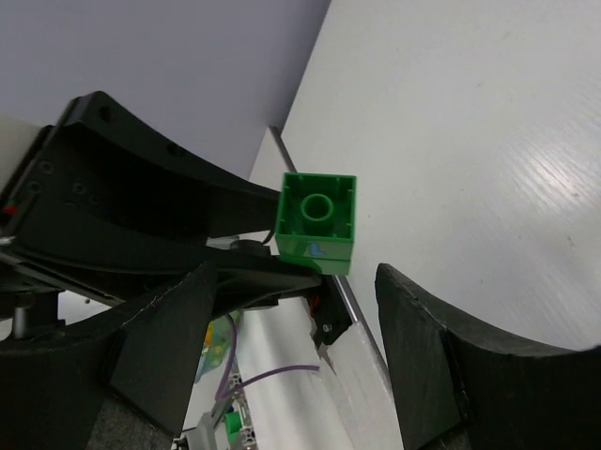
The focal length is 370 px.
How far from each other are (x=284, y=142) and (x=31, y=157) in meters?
0.502

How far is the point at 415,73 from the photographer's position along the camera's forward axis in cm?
36.1

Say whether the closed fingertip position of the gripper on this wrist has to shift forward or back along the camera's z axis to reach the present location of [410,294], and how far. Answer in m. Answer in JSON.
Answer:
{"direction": "back", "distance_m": 0.045}

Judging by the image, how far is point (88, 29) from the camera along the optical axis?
473 millimetres

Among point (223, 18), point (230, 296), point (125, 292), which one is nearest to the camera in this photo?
point (125, 292)

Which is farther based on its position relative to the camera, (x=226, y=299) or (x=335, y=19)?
(x=335, y=19)

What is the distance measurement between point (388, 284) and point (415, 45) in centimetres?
32.0

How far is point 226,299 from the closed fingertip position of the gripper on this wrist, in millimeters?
51

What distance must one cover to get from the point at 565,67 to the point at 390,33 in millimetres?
198

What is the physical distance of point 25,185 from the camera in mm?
141

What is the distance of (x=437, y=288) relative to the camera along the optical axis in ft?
1.132

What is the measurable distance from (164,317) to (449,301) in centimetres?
29.3

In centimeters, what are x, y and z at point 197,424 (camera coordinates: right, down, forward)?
(-30.9, 56.5, 102.4)

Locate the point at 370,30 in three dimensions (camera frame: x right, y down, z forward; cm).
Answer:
(7.2, -22.2, 42.2)

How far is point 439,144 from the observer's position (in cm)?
33.8

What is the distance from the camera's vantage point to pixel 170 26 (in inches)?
19.85

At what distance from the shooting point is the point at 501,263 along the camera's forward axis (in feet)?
0.940

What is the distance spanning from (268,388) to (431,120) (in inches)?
23.86

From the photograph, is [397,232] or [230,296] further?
[397,232]

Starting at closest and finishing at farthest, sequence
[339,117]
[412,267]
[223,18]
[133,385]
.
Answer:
[133,385]
[412,267]
[339,117]
[223,18]

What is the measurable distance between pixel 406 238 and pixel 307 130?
0.262 meters

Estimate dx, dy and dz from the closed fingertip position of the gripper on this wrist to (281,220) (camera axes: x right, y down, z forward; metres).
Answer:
(-0.006, -0.019, 0.006)

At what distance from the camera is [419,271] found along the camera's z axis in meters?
0.364

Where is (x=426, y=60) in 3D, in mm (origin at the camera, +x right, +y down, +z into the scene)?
(113, -155, 348)

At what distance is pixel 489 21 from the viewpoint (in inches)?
11.37

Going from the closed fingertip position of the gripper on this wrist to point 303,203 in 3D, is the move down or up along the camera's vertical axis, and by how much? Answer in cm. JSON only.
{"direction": "up", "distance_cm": 2.7}
